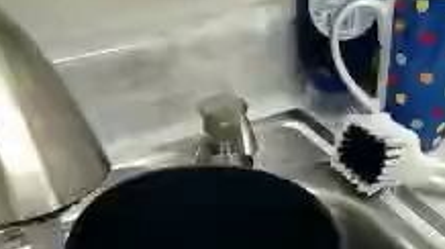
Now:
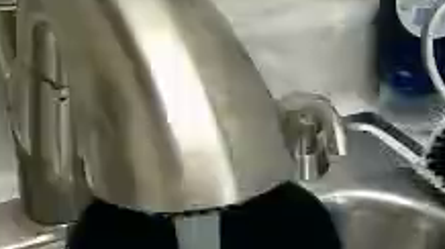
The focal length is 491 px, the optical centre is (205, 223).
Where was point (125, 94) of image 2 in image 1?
out of view
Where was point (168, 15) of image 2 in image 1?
[3, 69]
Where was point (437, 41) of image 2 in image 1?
[345, 43]
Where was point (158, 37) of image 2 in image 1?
out of view
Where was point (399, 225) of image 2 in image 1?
hidden
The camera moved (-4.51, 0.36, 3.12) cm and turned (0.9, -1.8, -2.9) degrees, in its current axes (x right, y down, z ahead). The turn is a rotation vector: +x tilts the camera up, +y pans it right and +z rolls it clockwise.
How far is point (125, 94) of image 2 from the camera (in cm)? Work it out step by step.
Match in image 1: out of view, so can't triangulate
Estimated depth ≈ 11.4 cm
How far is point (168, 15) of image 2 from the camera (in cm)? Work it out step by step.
Match in image 1: (3, 69)
Lens distortion: small
With the camera's turn undone = (3, 69) rotated by (-0.9, 1.8, 2.9) degrees = (29, 70)
Disparity in x = 29 − 168 = -139 px
Pixels from centre = 29 − 205 = -176 px
Depth = (focal length × move right − pixels from centre × move ahead) / disparity = (491 × (-4.51) − (-176) × 3.12) / (-139) = (-2214.41 − (-549.12)) / (-139) = -1665.29 / (-139) = 12.0 cm
